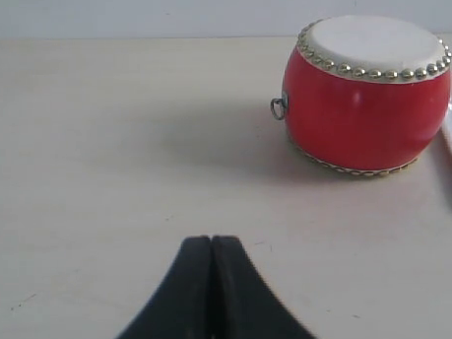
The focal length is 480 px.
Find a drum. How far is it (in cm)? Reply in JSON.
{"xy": [361, 105], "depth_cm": 37.4}
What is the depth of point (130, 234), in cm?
36.1
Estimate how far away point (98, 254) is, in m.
0.344
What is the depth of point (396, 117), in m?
0.375
